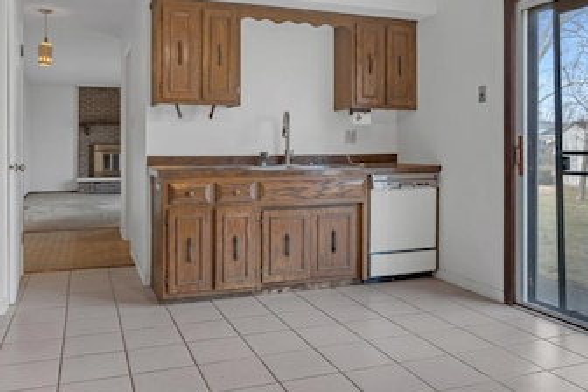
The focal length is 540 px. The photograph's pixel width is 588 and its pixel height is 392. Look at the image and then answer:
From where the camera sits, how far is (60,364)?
2746 mm

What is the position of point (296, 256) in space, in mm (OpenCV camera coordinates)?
(15, 439, 4096)

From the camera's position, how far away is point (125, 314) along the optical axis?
3552 millimetres

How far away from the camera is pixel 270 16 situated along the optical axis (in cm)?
418

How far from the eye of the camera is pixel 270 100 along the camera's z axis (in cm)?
457

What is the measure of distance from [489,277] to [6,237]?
11.0 ft

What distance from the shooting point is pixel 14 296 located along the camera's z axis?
3789mm

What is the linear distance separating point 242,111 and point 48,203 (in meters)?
6.31

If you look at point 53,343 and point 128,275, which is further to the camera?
point 128,275

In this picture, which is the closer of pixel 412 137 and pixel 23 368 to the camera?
pixel 23 368

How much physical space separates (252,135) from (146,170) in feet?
3.03

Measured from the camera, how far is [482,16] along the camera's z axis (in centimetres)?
395

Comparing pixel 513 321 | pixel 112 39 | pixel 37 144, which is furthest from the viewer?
pixel 37 144

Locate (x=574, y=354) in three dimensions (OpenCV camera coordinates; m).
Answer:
(1.48, 0.83, 2.98)

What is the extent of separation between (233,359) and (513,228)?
7.05 ft

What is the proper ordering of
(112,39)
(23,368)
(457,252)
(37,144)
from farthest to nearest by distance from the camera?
1. (37,144)
2. (112,39)
3. (457,252)
4. (23,368)

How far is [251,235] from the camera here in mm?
3933

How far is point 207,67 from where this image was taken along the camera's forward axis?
3.95 meters

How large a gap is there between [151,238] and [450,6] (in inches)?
118

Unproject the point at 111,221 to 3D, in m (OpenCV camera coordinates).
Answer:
(-2.53, 0.33, 7.42)

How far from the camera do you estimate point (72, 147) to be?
452 inches

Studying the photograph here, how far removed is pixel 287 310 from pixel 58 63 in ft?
23.2

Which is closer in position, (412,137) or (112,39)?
(412,137)
